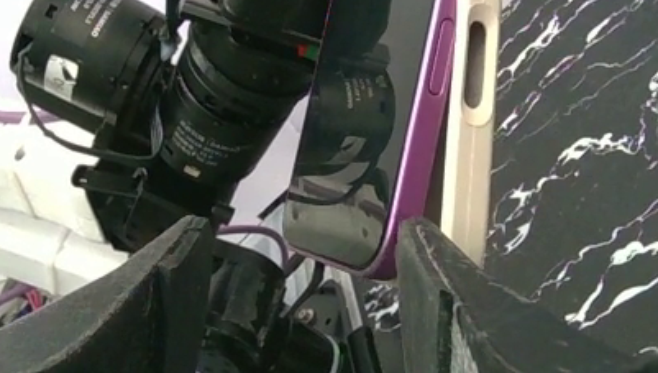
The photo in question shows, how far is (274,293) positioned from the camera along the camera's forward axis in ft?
1.65

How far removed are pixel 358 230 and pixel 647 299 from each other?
0.28 m

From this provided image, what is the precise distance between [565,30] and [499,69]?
0.251 ft

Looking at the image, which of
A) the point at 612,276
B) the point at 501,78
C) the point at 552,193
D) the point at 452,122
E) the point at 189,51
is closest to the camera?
the point at 452,122

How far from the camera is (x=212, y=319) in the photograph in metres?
0.46

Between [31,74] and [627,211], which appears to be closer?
[31,74]

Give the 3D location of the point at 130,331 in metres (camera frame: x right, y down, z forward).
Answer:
(-0.025, 0.018, 0.090)

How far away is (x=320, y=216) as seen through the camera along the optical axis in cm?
19.5

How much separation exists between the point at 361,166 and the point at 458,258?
0.218ft

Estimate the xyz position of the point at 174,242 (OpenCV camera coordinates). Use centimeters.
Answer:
(-2.7, 1.0, 12.6)

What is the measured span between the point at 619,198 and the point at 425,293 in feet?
1.24

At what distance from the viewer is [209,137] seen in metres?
0.32

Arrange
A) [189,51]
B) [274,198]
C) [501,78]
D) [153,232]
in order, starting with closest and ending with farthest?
1. [189,51]
2. [153,232]
3. [501,78]
4. [274,198]

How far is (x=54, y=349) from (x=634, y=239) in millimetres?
398

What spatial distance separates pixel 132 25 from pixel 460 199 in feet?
0.70

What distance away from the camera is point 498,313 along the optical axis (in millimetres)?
92

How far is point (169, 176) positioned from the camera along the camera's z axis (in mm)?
343

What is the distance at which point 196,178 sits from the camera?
0.34 m

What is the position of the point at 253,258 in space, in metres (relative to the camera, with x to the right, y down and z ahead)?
(-0.052, 0.049, 0.498)

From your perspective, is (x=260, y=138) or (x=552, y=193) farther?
(x=552, y=193)

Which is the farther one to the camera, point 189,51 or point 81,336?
point 189,51

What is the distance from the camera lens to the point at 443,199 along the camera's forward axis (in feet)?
0.50

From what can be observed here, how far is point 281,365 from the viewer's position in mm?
512
